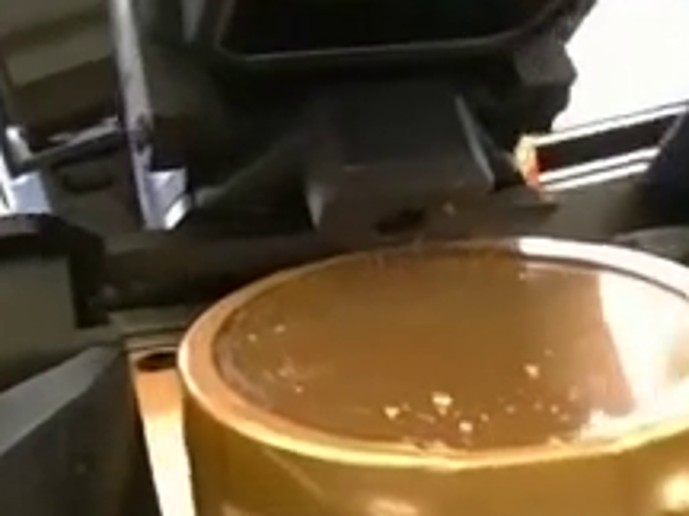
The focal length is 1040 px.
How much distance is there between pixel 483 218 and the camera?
0.136 m

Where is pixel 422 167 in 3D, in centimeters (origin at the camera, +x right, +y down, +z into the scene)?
(1.0, -1.1, 12.9)

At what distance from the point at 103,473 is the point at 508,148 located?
7.4 centimetres

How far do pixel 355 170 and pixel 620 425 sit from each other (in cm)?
5.6

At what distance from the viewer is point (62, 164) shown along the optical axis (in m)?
0.457

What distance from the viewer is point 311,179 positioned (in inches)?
5.15

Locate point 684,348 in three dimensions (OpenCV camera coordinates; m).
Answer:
(0.030, 0.008, 0.092)

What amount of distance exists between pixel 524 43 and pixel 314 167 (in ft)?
0.100

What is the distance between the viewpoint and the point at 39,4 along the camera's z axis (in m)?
0.414

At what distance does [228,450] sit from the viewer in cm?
8.6

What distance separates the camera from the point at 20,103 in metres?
0.422

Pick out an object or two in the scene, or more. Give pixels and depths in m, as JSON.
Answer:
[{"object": "gold lid", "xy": [467, 383], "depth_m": 0.089}]

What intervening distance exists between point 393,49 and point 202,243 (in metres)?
0.035

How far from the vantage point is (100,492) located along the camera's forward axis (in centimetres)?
9.9

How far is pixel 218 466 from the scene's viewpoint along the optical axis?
88 millimetres
